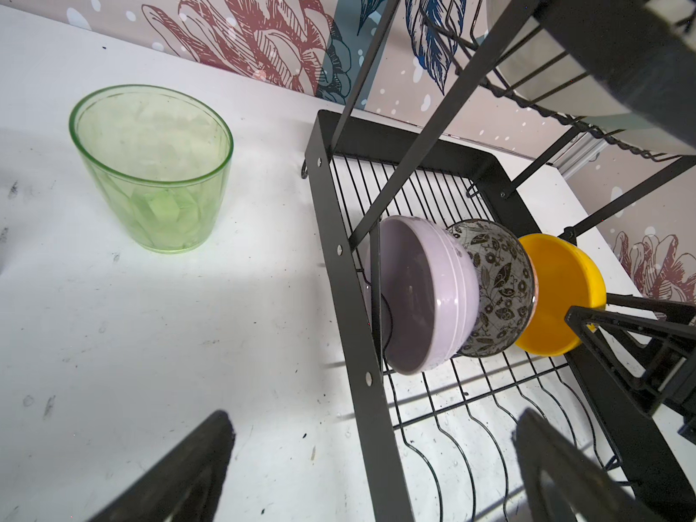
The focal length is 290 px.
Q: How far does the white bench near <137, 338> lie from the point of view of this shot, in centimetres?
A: ~21.6 cm.
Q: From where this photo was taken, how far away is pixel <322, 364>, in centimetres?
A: ~25.1 cm.
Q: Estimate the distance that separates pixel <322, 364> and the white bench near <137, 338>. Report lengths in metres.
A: ~0.132 m.
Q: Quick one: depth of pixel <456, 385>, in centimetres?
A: ~28.1 cm.
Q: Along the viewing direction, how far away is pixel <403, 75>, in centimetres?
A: ~47.9 cm.
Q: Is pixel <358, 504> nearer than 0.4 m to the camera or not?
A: Yes.
